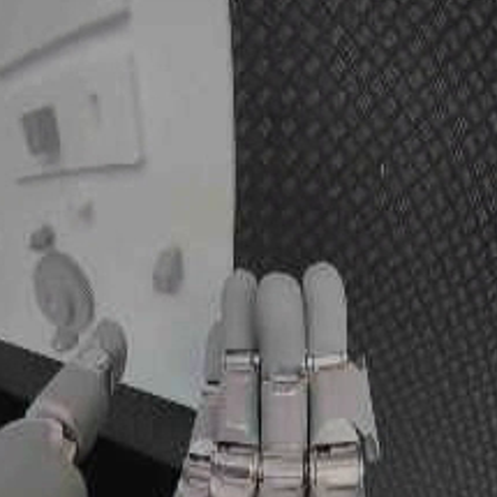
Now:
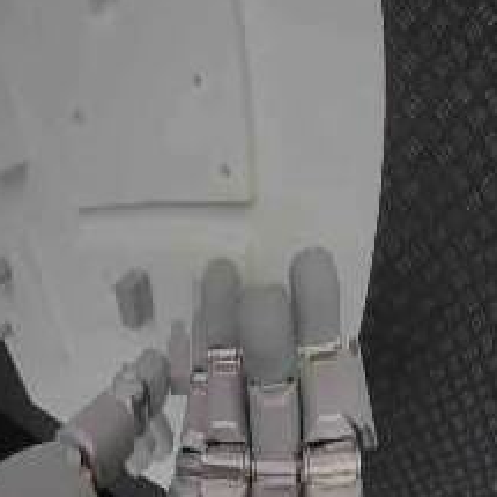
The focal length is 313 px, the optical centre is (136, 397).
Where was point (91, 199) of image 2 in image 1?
[5, 59]
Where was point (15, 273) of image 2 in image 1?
out of view
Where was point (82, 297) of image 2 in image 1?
[1, 165]
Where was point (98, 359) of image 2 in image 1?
[19, 232]
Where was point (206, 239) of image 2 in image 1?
[96, 58]
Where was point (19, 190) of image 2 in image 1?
out of view
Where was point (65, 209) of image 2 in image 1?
out of view
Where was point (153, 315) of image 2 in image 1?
[58, 149]
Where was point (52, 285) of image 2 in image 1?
out of view
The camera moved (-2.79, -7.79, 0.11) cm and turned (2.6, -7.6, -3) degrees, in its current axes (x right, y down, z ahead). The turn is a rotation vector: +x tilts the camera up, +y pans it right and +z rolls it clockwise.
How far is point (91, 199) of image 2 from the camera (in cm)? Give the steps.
Match in image 1: (5, 59)
Lens distortion: too large to triangulate
Depth by eye ≈ 15.6 cm
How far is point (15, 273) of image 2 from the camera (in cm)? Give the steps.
Match in image 1: out of view, so can't triangulate
Depth by eye ≈ 23.7 cm
